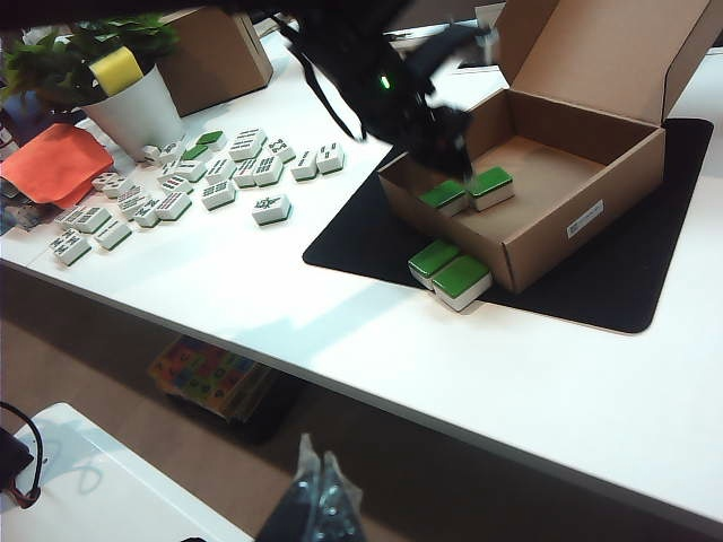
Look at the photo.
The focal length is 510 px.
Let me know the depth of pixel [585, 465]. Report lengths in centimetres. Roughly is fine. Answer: around 33 centimetres
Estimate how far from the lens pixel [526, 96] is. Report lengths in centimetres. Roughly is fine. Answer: around 56 centimetres
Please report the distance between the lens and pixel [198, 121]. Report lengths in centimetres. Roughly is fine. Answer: around 106 centimetres
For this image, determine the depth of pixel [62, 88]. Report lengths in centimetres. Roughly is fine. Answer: around 86 centimetres
